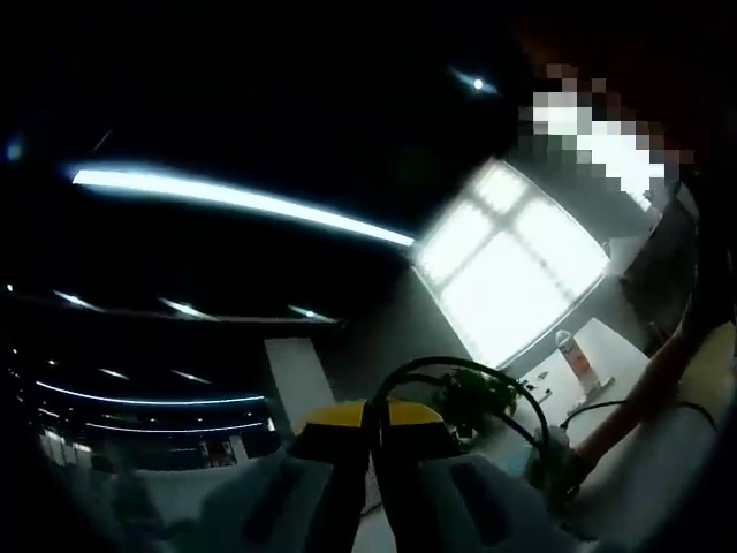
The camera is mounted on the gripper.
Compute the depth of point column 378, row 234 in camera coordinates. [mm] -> Close to 2392 mm.
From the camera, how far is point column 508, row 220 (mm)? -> I'd estimate 2248 mm.
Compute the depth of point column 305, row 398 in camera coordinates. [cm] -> It's 262.2 cm away.
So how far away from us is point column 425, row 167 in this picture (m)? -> It's roughly 2.363 m from the lens.
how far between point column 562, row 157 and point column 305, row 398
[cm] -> Around 402.2 cm.
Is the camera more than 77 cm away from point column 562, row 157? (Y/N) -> Y
